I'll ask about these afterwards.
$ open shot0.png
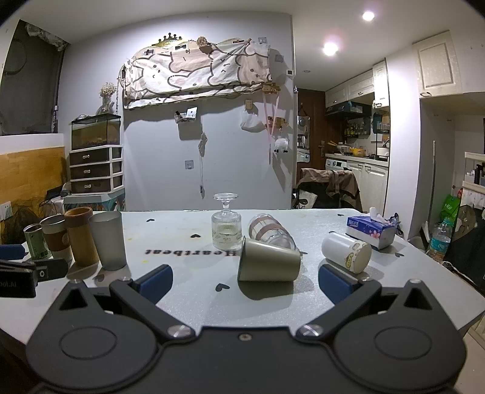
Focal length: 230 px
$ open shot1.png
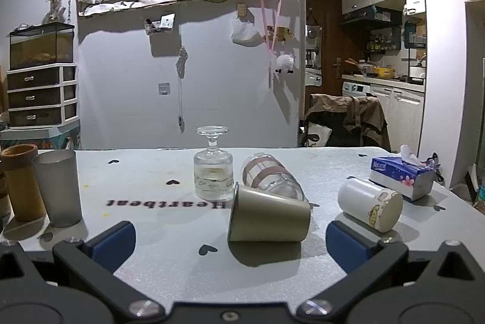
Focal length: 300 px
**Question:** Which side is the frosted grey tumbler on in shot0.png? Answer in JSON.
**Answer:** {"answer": "left"}

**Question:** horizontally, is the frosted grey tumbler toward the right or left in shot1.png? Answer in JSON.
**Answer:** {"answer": "left"}

